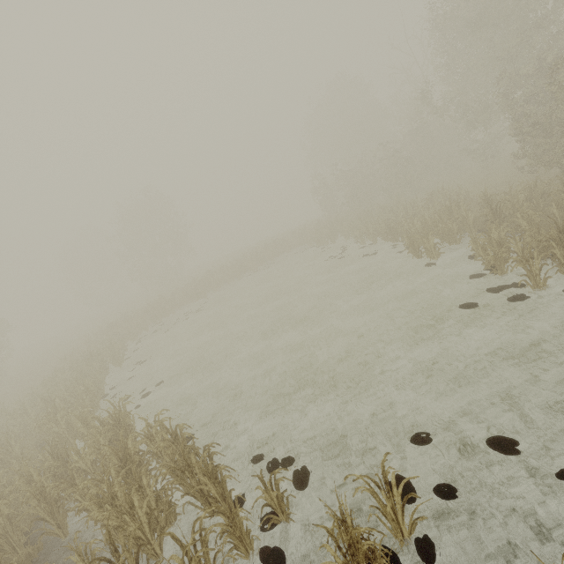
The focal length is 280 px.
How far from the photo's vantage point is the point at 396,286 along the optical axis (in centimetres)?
1352

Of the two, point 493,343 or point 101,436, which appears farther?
point 101,436

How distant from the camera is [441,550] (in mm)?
4395

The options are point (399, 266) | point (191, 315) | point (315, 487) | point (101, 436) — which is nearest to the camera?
point (315, 487)

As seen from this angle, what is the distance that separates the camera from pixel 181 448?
5.98 metres

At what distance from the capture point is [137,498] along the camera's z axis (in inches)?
235

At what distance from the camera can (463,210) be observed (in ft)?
46.8

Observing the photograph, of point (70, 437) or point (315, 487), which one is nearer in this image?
point (315, 487)

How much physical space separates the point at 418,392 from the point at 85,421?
1123 cm

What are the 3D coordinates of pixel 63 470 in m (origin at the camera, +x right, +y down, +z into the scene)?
(-6.64, 5.70, 8.55)

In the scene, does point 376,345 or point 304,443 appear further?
point 376,345

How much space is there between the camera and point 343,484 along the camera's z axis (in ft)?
19.6

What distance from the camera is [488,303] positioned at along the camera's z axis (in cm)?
946

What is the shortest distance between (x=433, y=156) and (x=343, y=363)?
2616 centimetres

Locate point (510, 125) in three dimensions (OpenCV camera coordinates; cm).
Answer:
(1188, -813, 1465)

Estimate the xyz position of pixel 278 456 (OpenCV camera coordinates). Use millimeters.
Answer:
(-103, 4555, 7344)

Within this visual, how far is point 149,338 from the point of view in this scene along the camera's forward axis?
75.4 ft

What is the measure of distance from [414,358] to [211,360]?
9.90 m

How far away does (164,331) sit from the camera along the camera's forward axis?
75.7 ft

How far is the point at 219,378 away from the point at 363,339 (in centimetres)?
649

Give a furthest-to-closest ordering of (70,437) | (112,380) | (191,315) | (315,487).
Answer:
(191,315), (112,380), (70,437), (315,487)

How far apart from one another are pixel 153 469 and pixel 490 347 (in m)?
9.93
